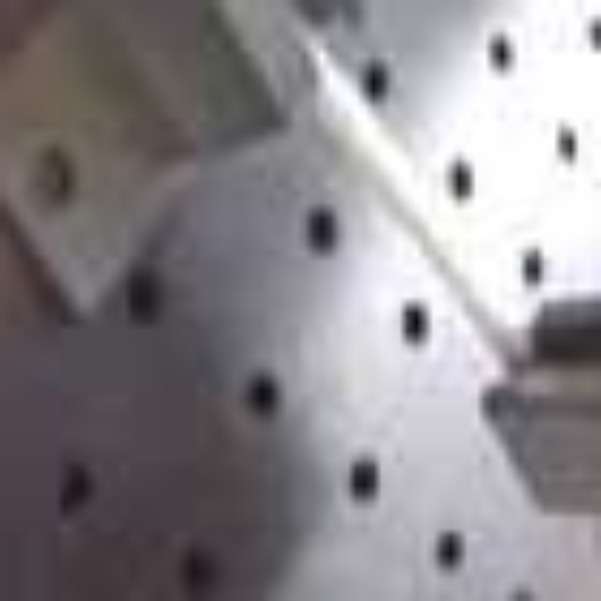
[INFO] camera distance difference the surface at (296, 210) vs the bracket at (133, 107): 2 centimetres.
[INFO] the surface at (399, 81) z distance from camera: 17 centimetres.
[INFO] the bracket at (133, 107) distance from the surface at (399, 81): 6 centimetres.
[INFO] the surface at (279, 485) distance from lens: 15 centimetres.
